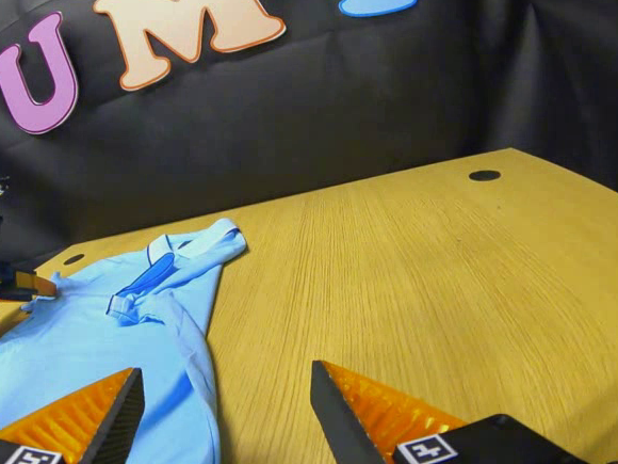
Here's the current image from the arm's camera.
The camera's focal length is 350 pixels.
(1) How far from the camera would you say pixel (x=334, y=93) is, in cm? Answer in JSON.
Solution: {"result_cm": 60.0}
(2) What's the distance from my viewpoint to pixel (x=406, y=104), in cm? Answer in JSON.
Solution: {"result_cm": 60.6}
(3) Quick one: depth of pixel (x=200, y=157), in cm? Answer in JSON.
Solution: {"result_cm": 65.6}
(4) From the camera's point of view, is pixel (x=273, y=58) or pixel (x=218, y=394) farther away? Answer in JSON.
Solution: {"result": "pixel (x=273, y=58)"}
(5) What's the range from the camera to pixel (x=372, y=144), in cm? Answer in JSON.
Solution: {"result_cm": 64.6}
(6) What's the depth of pixel (x=289, y=202) in this frame, in cm? Answer in JSON.
Solution: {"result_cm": 65.6}
